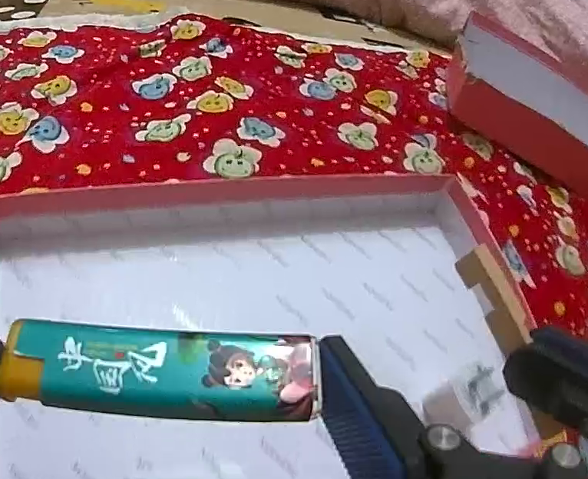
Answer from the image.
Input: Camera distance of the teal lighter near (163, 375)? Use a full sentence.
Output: In camera coordinates, the teal lighter near (163, 375) has a depth of 104 mm.
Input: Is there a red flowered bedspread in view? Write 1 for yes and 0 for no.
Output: 1
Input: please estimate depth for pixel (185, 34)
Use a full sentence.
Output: From the viewpoint of this photo, pixel (185, 34) is 429 mm away.
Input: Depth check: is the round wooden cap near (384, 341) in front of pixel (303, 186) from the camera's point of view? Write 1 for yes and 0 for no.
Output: I can't see the round wooden cap here.
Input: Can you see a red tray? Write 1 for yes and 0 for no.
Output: 1
